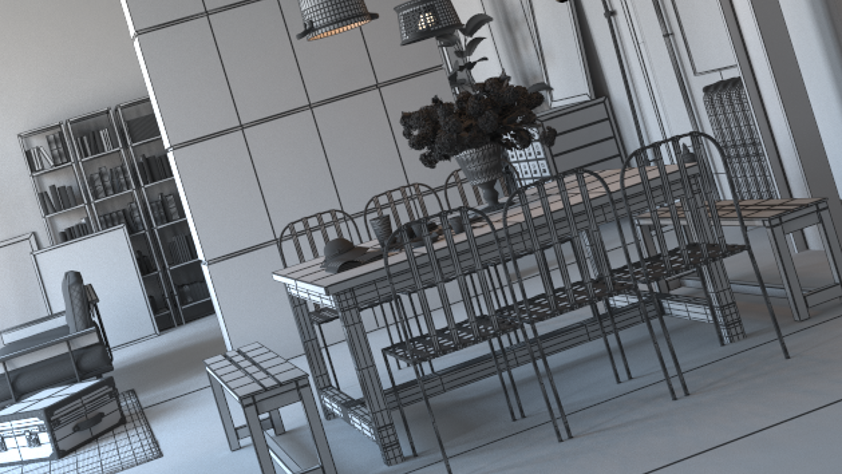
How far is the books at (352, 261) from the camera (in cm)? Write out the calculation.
Edges: (323, 269), (380, 250)
Actual size ≈ 26.7 cm
Size in pixels = sqrt((380 - 323)^2 + (269 - 250)^2) = 60 px
Focal length ≈ 1190 px
Distance from the camera = focal length * actual size / size in pixels = 1190 * 26.7 / 60 = 529.5 cm
